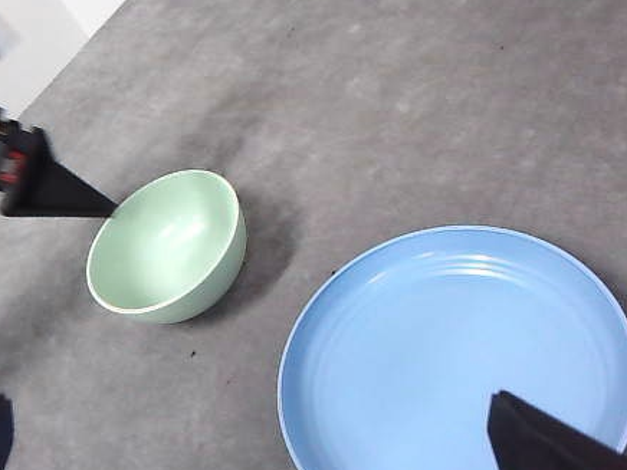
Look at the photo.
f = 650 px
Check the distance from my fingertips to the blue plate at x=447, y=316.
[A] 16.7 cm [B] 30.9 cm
B
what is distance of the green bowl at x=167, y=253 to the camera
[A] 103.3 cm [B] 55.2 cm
B
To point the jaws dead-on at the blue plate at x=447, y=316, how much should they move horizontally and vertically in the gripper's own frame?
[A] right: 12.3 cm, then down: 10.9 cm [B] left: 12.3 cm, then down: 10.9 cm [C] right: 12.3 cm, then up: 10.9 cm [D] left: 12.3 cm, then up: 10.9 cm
A
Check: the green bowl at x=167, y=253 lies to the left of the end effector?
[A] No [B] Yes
B
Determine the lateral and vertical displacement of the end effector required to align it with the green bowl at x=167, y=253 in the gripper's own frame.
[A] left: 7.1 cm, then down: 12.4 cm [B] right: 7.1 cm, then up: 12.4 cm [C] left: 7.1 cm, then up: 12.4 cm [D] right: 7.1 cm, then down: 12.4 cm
A
